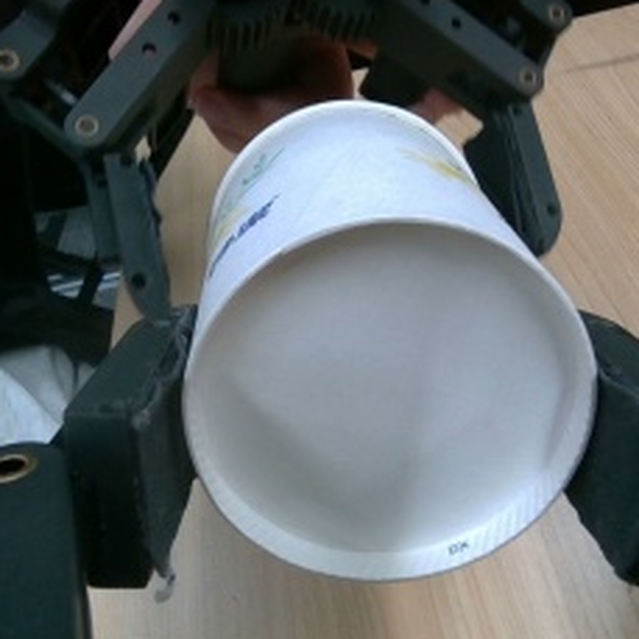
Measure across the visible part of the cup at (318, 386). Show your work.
Real size ≈ 4.8 cm
Opposite edges: (201, 476), (517, 237)
Size in the image = √((517 − 201)² + (476 − 237)²) = 396 px
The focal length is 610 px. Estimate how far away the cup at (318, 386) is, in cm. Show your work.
Distance = focal length × real size / size in the image = 610 × 4.8 / 396 = 7.4 cm
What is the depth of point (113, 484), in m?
0.068
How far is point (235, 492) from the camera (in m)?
0.079
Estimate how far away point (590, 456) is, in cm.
8.0
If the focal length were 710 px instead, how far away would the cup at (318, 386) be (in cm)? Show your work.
Distance = focal length × real size / size in the image = 710 × 4.8 / 396 = 8.6 cm
